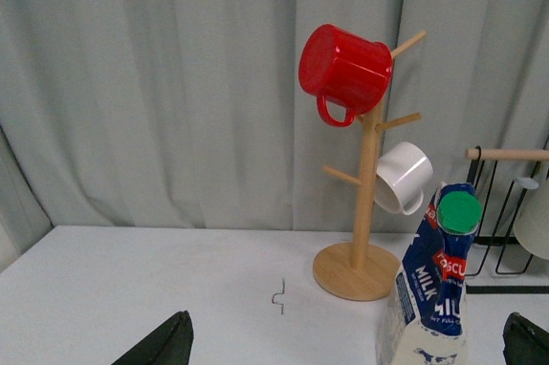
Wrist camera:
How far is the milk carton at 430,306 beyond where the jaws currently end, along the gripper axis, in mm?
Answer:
157
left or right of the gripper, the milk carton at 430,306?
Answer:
right
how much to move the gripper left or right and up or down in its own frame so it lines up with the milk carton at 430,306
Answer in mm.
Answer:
right by 90, down by 131
